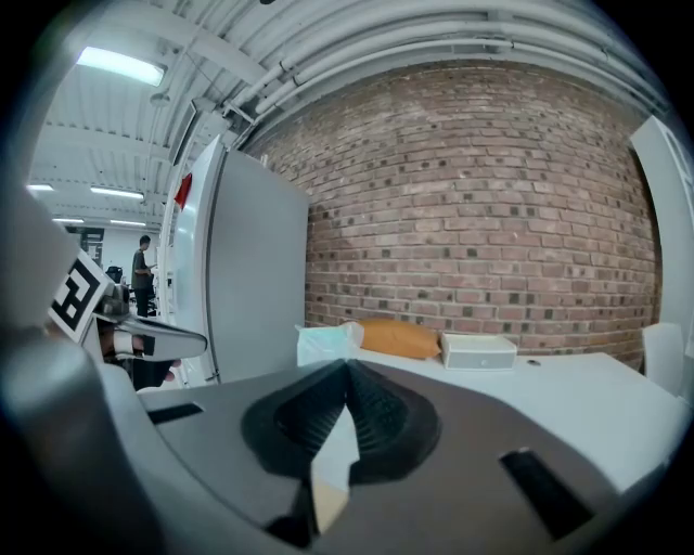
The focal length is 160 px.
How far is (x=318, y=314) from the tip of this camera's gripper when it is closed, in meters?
0.854

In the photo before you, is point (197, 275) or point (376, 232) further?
point (376, 232)

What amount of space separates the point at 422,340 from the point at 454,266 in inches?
13.37

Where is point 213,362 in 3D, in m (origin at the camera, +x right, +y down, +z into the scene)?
(-0.466, 0.289, 0.438)

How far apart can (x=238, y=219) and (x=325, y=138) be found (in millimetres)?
881

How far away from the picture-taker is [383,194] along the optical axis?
0.743 meters

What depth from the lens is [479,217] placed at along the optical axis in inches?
21.71

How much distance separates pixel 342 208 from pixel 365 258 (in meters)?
0.314

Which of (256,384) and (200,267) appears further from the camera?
(200,267)

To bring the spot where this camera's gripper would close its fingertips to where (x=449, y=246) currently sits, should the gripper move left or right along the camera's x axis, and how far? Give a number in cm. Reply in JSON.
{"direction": "right", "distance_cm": 43.2}

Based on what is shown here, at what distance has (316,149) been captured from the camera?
94.9cm

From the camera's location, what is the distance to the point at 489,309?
0.540 metres

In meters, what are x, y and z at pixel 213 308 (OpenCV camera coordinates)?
(-0.448, 0.097, 0.454)

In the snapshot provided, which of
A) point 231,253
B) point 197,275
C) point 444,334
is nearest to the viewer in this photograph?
point 197,275

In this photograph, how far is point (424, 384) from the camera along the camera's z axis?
2.82 inches

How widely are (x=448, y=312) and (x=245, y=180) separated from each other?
0.975 metres

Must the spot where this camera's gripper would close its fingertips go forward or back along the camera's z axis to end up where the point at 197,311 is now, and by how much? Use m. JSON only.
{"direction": "forward", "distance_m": 0.300}

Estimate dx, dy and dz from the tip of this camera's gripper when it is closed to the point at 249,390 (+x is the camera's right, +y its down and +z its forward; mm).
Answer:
(-35, -6, -51)

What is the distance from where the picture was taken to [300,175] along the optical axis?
1.006 metres

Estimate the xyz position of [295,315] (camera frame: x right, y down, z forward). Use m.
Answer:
(-0.276, 0.194, 0.836)

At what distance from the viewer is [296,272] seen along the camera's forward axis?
2.720 feet

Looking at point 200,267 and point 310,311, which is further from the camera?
point 310,311

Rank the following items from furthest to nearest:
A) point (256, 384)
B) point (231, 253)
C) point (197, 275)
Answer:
point (231, 253) > point (197, 275) > point (256, 384)

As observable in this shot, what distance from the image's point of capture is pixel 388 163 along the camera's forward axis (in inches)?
28.56

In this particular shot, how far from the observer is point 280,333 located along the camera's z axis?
73.7cm

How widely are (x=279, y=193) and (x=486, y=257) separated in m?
0.942

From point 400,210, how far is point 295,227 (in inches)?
20.60
